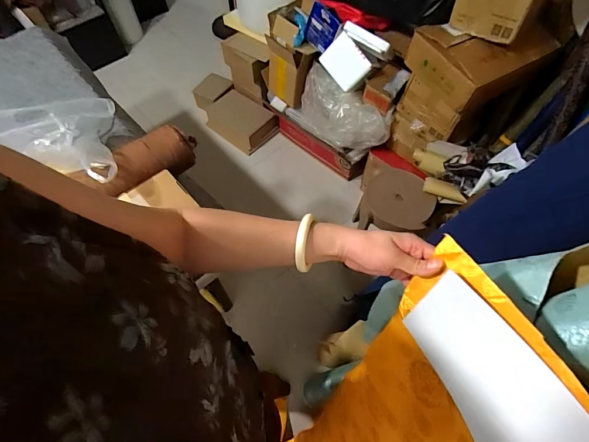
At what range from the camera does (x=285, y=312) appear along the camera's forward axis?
1.568 meters

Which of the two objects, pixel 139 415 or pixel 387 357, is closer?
pixel 139 415

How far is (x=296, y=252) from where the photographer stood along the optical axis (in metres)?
0.434

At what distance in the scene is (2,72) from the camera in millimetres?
1223

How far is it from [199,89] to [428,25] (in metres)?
1.430

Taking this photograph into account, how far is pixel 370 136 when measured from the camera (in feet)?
4.744

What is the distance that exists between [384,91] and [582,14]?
26.37 inches

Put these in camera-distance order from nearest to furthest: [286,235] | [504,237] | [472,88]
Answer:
[286,235]
[504,237]
[472,88]

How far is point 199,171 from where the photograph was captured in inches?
84.07

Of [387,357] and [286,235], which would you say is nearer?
[286,235]

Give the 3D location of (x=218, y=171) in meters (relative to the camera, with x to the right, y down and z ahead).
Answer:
(-0.485, -0.314, 2.116)

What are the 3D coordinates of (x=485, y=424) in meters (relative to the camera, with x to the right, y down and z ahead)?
(0.214, 0.227, 0.373)

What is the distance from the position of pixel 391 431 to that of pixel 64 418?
517 mm

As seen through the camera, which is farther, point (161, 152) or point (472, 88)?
point (472, 88)

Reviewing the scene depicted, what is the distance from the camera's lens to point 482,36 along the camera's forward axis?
1034 mm

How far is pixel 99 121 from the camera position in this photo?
3.084 ft

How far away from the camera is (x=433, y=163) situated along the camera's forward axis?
127.1 cm

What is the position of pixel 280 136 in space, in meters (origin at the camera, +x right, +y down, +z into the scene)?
(-0.085, -0.502, 1.976)

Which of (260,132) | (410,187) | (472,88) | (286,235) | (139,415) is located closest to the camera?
(139,415)

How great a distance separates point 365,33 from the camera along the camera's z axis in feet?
4.040

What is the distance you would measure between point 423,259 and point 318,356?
3.706ft

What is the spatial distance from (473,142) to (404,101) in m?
0.332

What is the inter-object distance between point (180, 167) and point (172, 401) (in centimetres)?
72.8
